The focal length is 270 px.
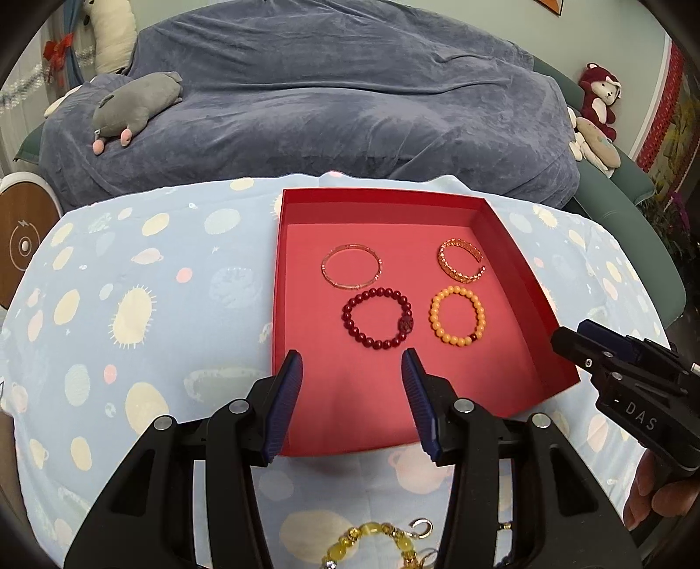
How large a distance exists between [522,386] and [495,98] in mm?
1211

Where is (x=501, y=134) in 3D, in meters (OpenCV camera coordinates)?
(0.559, -0.560, 0.774)

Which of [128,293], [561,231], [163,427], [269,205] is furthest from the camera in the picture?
[561,231]

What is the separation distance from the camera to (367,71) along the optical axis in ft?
2.71

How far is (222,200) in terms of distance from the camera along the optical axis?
0.31m

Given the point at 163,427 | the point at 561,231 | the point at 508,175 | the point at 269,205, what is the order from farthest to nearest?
the point at 508,175 → the point at 561,231 → the point at 269,205 → the point at 163,427

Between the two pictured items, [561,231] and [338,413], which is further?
[561,231]

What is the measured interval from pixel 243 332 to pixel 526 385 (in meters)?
0.26

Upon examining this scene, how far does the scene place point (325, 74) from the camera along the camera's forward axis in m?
0.82

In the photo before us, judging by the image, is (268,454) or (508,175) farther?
(508,175)

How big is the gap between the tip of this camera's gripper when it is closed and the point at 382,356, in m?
0.09

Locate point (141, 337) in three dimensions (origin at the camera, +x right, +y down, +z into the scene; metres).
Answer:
(-0.193, 0.049, 0.190)

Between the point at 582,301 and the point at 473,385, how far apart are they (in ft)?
0.81

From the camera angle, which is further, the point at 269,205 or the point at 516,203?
the point at 516,203

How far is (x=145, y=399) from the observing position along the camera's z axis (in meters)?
0.16

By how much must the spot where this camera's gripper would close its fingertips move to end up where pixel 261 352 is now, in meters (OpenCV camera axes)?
(-0.071, 0.020, 0.073)

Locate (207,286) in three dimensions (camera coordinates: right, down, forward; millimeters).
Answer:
(-138, 2, 234)

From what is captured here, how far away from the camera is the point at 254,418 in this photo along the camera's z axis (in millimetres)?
74

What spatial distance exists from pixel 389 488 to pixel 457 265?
0.23 metres

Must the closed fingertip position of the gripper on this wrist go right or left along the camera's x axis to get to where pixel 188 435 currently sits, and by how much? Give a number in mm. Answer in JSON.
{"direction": "left", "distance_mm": 52}

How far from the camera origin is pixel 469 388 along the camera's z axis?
200mm

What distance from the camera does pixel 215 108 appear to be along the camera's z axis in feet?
2.26

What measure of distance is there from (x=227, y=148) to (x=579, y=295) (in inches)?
33.89

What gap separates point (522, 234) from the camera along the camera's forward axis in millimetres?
347

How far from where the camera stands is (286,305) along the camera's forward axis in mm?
231

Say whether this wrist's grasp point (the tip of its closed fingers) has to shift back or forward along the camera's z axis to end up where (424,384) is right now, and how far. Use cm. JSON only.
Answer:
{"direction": "back", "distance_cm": 4.0}

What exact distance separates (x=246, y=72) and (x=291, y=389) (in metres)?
1.20
